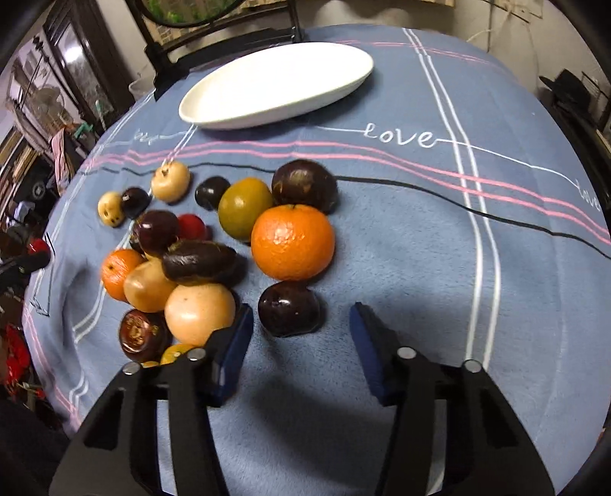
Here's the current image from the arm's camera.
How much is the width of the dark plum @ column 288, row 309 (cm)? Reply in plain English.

Close to 3.4 centimetres.

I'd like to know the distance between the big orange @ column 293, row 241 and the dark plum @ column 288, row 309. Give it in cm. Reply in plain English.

Somewhere around 3.3 centimetres.

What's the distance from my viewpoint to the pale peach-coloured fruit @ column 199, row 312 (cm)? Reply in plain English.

Estimated at 11.5 centimetres.

